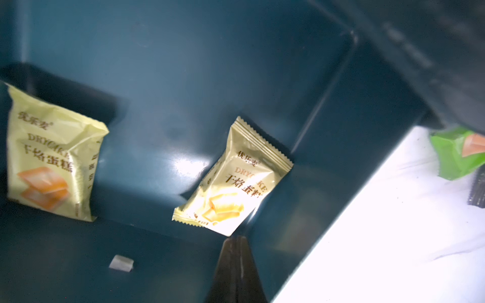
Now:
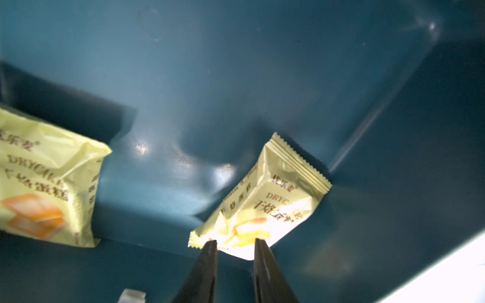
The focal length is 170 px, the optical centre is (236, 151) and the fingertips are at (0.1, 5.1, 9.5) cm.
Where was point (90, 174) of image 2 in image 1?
[91, 152]
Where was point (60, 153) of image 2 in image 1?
[68, 132]
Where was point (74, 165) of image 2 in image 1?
[79, 141]
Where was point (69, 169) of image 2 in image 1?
[75, 144]
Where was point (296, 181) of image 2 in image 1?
[259, 158]
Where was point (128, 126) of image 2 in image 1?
[123, 114]
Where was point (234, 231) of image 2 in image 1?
[211, 204]
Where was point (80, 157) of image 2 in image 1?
[83, 136]
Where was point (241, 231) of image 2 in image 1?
[217, 205]
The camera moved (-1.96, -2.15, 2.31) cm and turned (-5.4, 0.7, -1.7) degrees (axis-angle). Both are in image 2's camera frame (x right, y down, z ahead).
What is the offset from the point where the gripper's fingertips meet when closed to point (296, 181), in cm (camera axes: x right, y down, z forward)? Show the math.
In image 1: (259, 158)
Lens distortion: small
Corrected for the turn = (259, 158) rotated by (5.4, -0.7, 1.7) degrees = (257, 143)
Parallax in x = 257 - 296 = -39 px
Pixels from centre = 257 - 236 = 21 px
Depth = (focal length · move right - pixels from centre · move ahead) / parallax = (170 · (-1.96) - 21 · 2.31) / (-39) = (-333.2 - 48.51) / (-39) = -381.71 / (-39) = 9.8 cm
Right of the camera = (x - centre x) · depth / focal length = (296 - 236) · 9.8 / 170 = 3.5 cm
Down from the camera = (y - centre y) · depth / focal length = (181 - 151) · 9.8 / 170 = 1.7 cm
From the fingertips = (right, down, depth) - fingertips = (3.5, 1.7, 9.8) - (0.1, 5.1, 9.5) = (3.4, -3.4, 0.3) cm
Between the fingers? no
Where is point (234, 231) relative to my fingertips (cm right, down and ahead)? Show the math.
In image 1: (211, 204)
Lens distortion: small
Corrected for the turn = (211, 204) rotated by (5.4, -0.7, 1.7) degrees = (208, 186)
Parallax in y = 186 - 231 = -45 px
Pixels from centre = 186 - 151 = 35 px
Depth = (focal length · move down - pixels from centre · move ahead) / parallax = (170 · (-2.15) - 35 · 2.31) / (-45) = (-365.5 - 80.85) / (-45) = -446.35 / (-45) = 9.9 cm
Right of the camera ≈ -0.1 cm
Down from the camera ≈ 4.3 cm
From the fingertips = (right, down, depth) - fingertips = (-0.1, 4.3, 9.9) - (0.1, 5.1, 9.5) = (-0.2, -0.8, 0.4) cm
Between the fingers? maybe
